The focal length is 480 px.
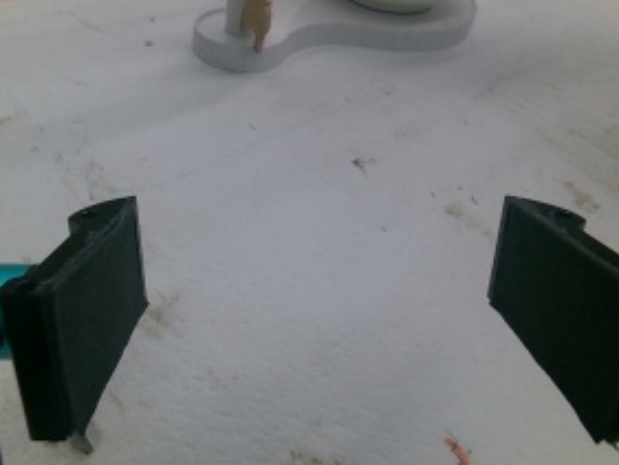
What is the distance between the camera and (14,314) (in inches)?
2.59

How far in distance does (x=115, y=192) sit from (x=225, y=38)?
130 millimetres

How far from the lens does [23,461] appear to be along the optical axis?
127 millimetres

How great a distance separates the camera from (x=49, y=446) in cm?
13.2

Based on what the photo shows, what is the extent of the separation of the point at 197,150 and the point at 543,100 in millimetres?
235

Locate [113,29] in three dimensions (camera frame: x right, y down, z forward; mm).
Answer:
(-126, -130, 295)

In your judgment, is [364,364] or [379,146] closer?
[364,364]

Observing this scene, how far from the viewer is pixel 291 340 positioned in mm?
169

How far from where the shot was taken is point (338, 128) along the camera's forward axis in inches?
10.27

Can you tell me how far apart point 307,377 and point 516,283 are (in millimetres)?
83

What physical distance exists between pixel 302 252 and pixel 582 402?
126mm

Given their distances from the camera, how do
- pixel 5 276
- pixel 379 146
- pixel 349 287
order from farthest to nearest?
1. pixel 379 146
2. pixel 349 287
3. pixel 5 276

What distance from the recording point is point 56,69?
0.26 m

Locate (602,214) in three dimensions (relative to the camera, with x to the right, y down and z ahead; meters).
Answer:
(0.146, -0.009, 0.249)

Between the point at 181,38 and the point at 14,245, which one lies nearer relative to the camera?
the point at 14,245

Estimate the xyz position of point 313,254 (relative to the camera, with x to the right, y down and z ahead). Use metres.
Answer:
(0.001, 0.009, 0.197)

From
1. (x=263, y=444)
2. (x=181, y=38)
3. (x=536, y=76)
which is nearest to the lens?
(x=263, y=444)

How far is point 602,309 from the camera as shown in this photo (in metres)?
0.08

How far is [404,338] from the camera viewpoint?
17.8 cm

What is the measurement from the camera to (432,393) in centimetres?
16.6

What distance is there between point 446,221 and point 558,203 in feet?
0.22

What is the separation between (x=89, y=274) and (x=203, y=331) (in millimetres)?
92

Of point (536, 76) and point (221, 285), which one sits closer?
point (221, 285)
